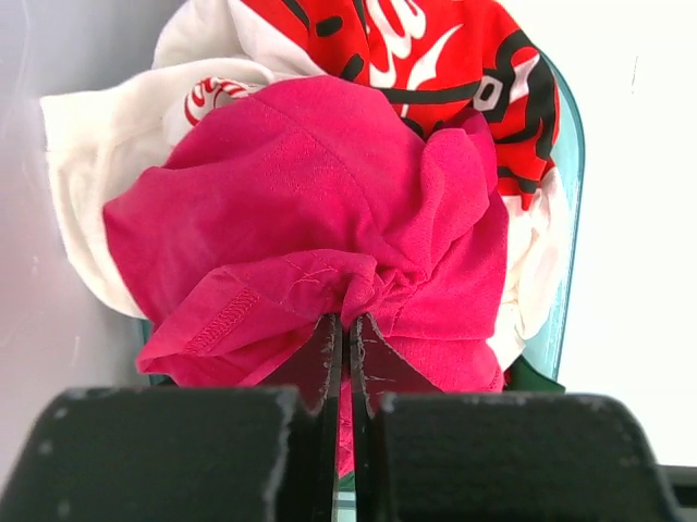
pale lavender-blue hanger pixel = not in the image
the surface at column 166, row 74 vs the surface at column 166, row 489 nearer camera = surface at column 166, row 489
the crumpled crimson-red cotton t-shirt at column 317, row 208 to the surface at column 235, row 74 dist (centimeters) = 7.3
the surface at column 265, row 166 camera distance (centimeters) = 14.6
